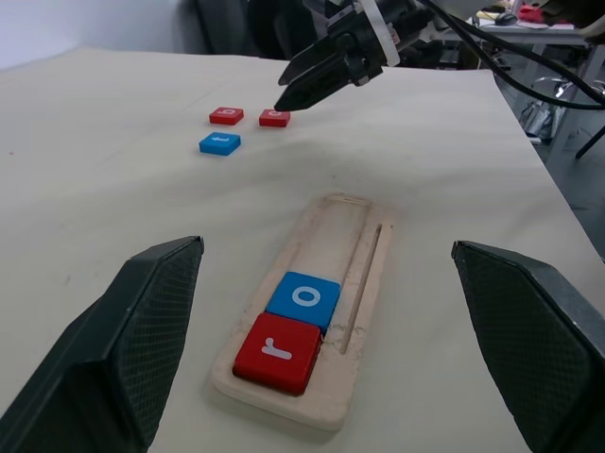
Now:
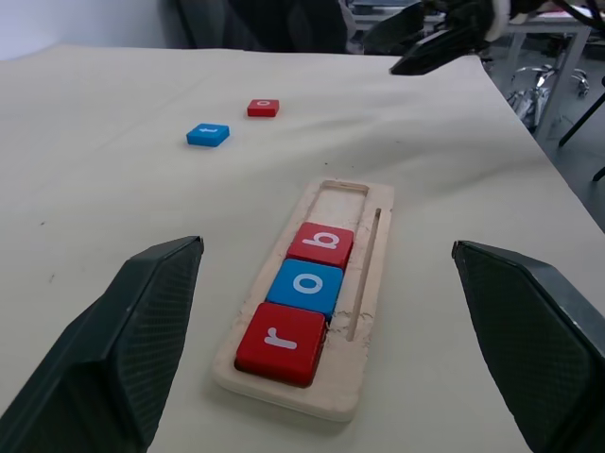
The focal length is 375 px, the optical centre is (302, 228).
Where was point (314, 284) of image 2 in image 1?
[312, 297]
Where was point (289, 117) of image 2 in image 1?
[300, 128]
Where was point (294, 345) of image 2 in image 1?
[289, 356]
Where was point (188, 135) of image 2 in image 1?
[201, 143]
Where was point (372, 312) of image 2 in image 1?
[366, 327]
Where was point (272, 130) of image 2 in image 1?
[283, 141]
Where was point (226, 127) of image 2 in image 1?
[237, 137]
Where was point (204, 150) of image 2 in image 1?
[215, 159]
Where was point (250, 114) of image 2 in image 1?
[261, 124]
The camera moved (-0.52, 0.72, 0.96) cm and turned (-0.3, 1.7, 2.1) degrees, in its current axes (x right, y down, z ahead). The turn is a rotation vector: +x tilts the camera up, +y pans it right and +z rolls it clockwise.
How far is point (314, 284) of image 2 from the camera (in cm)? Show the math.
Match in image 1: (312, 297)
Lens distortion: small
With the camera's turn undone = (312, 297) rotated by (0.3, -1.7, -2.1) degrees = (303, 295)
Shift in x = 303 - 314 = -11 px
Pixels from centre = 303 - 302 = 1 px
Depth = (focal length · move right - pixels from centre · move ahead) / shift = (375 · (-0.52) - 1 · 0.96) / (-11) = (-195 - 0.96) / (-11) = -195.96 / (-11) = 17.8 cm
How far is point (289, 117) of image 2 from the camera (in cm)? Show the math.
Match in image 1: (300, 128)
Lens distortion: small
With the camera's turn undone = (300, 128) rotated by (0.3, -1.7, -2.1) degrees = (285, 126)
Shift in y = 126 - 117 = 9 px, too small to triangulate
Depth by eye ≈ 41.1 cm
